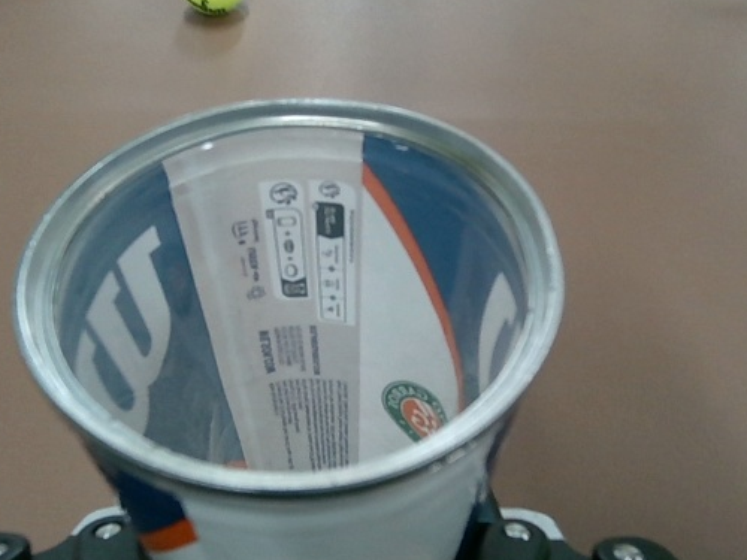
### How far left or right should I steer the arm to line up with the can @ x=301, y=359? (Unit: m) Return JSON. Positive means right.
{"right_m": -0.008}

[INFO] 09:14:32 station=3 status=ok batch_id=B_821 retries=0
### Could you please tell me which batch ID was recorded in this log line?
The recorded batch ID is B_821.

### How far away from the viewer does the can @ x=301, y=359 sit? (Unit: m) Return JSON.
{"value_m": 0.166}

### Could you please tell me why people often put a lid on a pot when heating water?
A lid traps the heat, so the water boils sooner and less energy is used.

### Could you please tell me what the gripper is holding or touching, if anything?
The gripper appears to be holding a clear cylindrical can with a metal rim and a printed label.

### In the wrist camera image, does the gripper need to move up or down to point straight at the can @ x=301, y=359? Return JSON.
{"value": "up"}

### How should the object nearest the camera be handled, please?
Gently by its sides, avoiding the rim.

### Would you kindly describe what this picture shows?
A clear can with a metal rim and a blue, white and orange label stands close to the camera between the gripper's dark parts, with a yellow-green tennis ball behind it on a plain brown surface.

